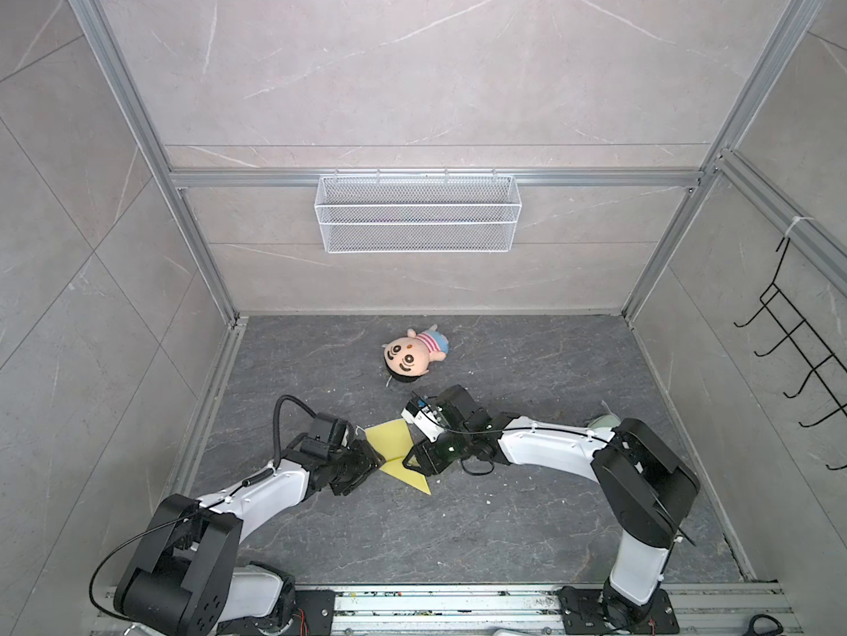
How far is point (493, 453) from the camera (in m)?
0.680
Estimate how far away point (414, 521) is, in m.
0.857
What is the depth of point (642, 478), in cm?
49.0
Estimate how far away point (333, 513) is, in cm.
86.3
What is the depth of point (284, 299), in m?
1.240
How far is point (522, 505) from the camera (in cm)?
87.8
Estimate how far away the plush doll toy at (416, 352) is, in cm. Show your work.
Endpoints: (386, 369), (446, 336)
True span ≈ 18.3 cm
Span in pixels = √((446 - 386)² + (369 - 336)²) = 68 px
Focal length ≈ 420 px
Distance = focal length × true span / span in pixels = 420 × 18.3 / 68 = 113.0 cm
